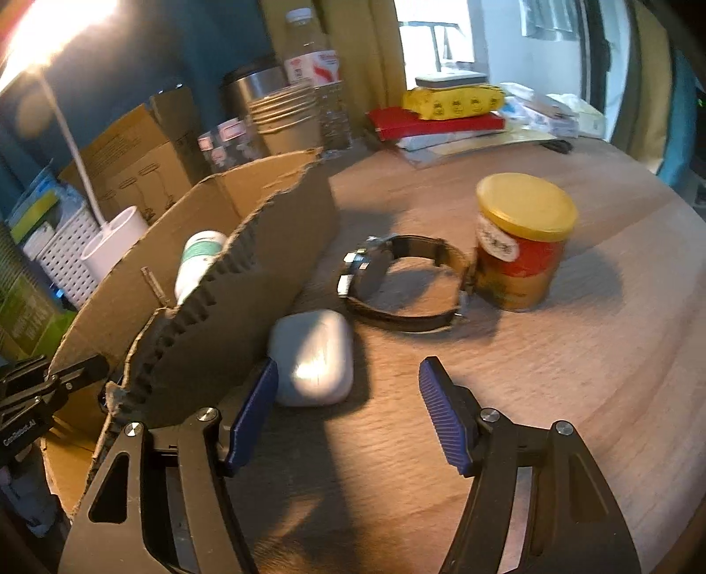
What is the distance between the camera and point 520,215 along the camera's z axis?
10.4 centimetres

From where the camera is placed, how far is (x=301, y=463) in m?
0.111

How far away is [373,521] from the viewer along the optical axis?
87 mm

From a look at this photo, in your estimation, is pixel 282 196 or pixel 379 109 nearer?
pixel 282 196

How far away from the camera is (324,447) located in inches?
4.55

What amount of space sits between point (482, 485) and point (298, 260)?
0.152m

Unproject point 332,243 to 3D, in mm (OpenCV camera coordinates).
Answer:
(-14, -37, 216)

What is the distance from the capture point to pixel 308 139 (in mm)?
256

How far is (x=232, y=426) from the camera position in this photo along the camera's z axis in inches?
2.72

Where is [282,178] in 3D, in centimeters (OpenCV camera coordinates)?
(-5.5, -9.1, 20.6)

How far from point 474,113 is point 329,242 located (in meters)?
0.274

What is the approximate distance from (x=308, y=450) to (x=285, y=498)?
1.12 inches

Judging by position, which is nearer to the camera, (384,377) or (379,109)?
(384,377)

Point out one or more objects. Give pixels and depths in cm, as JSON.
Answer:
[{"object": "small white rounded earbud case", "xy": [313, 357], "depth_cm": 12.6}, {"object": "yellow lid", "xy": [527, 205], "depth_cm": 10.8}, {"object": "looped strap", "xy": [401, 282], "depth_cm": 17.4}]

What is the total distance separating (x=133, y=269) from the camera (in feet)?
0.534

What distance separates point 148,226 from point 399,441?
351 millimetres

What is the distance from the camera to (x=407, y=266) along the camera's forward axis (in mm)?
183

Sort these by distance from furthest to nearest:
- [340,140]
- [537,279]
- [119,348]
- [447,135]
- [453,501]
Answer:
[340,140] → [447,135] → [119,348] → [537,279] → [453,501]
